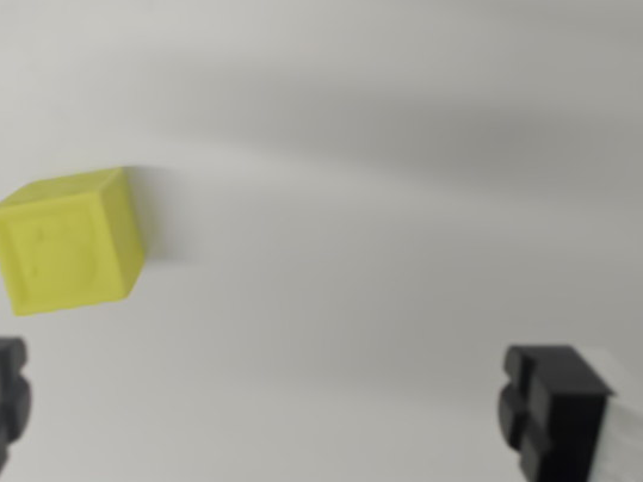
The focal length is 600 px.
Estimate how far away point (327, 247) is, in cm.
33.9
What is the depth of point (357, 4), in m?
0.305
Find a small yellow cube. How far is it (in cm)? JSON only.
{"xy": [63, 232], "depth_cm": 28.2}
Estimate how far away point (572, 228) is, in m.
0.338
